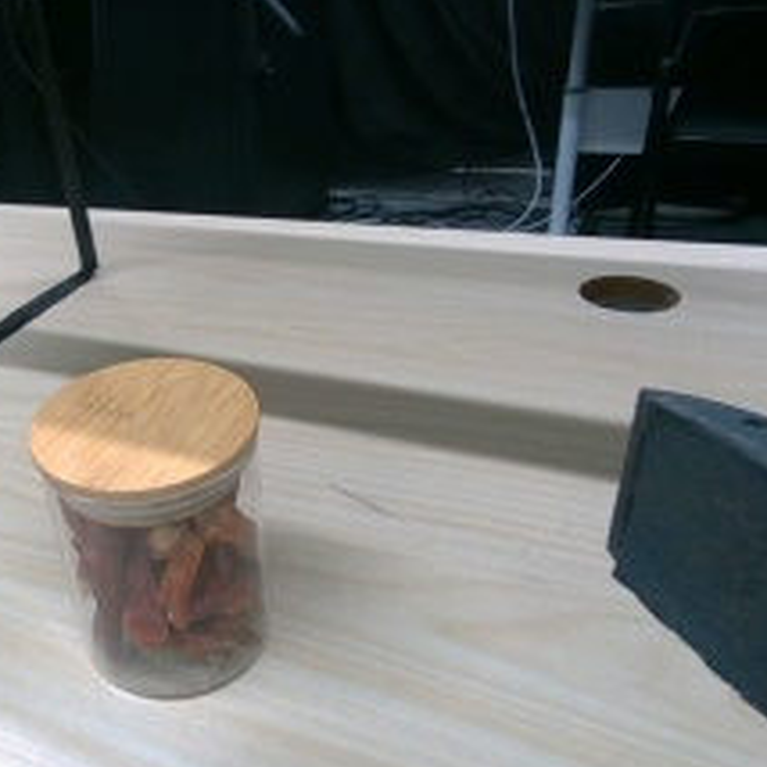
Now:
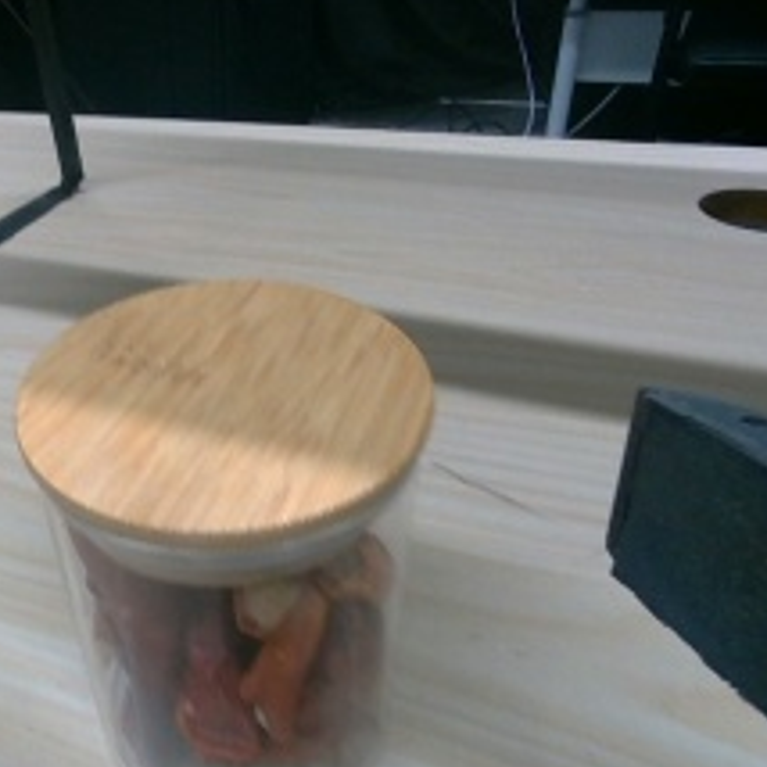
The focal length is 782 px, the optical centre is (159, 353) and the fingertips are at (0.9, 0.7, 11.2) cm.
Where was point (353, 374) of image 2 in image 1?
[217, 413]
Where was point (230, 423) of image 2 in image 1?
[144, 439]
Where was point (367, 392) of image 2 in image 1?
[222, 422]
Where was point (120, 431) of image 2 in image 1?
[84, 443]
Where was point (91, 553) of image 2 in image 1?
[71, 516]
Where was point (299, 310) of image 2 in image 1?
[197, 377]
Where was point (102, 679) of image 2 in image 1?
[83, 608]
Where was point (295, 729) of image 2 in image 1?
[190, 623]
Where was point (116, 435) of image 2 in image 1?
[82, 445]
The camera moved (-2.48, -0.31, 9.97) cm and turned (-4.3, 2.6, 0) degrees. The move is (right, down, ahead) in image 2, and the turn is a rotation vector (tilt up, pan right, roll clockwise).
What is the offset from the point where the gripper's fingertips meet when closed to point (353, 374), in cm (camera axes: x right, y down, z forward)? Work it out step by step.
In image 1: (217, 413)
Lens distortion: small
With the camera's turn undone = (217, 413) rotated by (4.3, -2.6, 0) degrees = (181, 354)
Parallax in x = 181 - 353 = -172 px
Pixels from centre = 181 - 159 = 22 px
Depth = (focal length * move right - pixels from centre * move ahead) / parallax = (782 * (-2.48) - 22 * 9.97) / (-172) = (-1939.36 - 219.34) / (-172) = -2158.7 / (-172) = 12.6 cm
Right of the camera = (x - centre x) * depth / focal length = (353 - 159) * 12.6 / 782 = 3.1 cm
Down from the camera = (y - centre y) * depth / focal length = (374 - 353) * 12.6 / 782 = 0.3 cm
From the fingertips = (right, down, depth) - fingertips = (3.1, 0.3, 12.6) - (0.9, 0.7, 11.2) = (2.2, -0.4, 1.4) cm
Between the fingers? maybe
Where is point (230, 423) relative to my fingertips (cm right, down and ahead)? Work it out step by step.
In image 1: (144, 439)
Lens distortion: small
With the camera's turn undone = (144, 439) rotated by (4.3, -2.6, 0) degrees = (109, 380)
Parallax in x = 109 - 230 = -121 px
Pixels from centre = 109 - 159 = -50 px
Depth = (focal length * move right - pixels from centre * move ahead) / parallax = (782 * (-2.48) - (-50) * 9.97) / (-121) = (-1939.36 - (-498.5)) / (-121) = -1440.86 / (-121) = 11.9 cm
Right of the camera = (x - centre x) * depth / focal length = (230 - 159) * 11.9 / 782 = 1.1 cm
Down from the camera = (y - centre y) * depth / focal length = (423 - 353) * 11.9 / 782 = 1.1 cm
From the fingertips = (right, down, depth) - fingertips = (1.1, 1.1, 11.9) - (0.9, 0.7, 11.2) = (0.2, 0.4, 0.7) cm
Between the fingers? maybe
